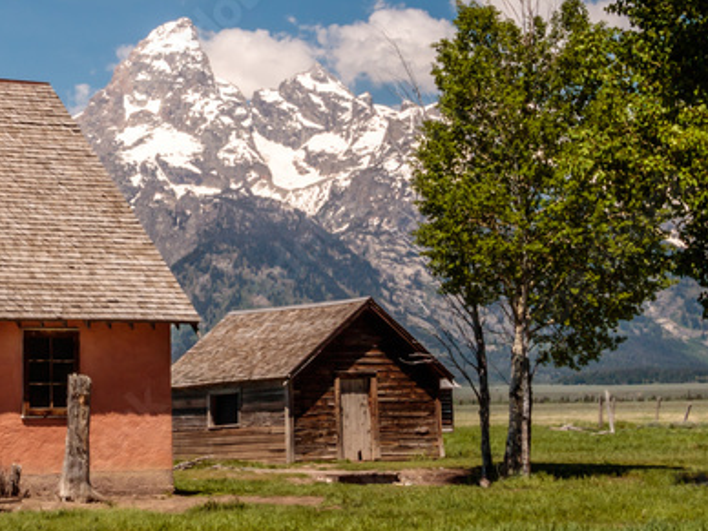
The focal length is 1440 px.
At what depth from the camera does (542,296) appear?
35088mm

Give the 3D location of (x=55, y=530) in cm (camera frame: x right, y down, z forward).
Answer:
(-418, 373, 1987)

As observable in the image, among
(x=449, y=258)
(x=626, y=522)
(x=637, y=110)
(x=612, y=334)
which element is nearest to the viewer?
(x=637, y=110)

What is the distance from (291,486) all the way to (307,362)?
14371 mm

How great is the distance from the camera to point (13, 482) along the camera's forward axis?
2550 cm

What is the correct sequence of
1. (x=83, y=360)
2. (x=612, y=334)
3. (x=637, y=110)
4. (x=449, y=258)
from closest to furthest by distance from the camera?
(x=637, y=110) → (x=83, y=360) → (x=449, y=258) → (x=612, y=334)

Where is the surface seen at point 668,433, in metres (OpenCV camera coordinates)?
(12.74, 6.89, 61.56)

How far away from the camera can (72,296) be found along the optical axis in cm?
2732

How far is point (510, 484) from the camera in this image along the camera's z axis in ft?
102

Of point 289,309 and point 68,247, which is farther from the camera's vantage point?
point 289,309

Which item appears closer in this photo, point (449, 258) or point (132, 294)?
point (132, 294)

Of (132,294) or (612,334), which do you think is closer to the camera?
(132,294)

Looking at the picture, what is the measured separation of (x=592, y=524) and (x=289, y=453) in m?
22.9

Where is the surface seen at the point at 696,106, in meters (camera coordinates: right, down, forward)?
(3.12, -1.47, 13.88)

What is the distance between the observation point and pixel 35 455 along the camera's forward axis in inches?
1054

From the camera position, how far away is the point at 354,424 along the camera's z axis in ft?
150

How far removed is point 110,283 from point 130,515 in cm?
699

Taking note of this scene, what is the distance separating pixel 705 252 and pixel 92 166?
18.1 m

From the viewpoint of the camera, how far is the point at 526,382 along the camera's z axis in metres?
35.8

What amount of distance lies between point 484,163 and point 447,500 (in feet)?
34.3

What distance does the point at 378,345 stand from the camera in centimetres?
4673

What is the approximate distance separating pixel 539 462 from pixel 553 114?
37.2ft

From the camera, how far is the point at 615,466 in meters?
38.7
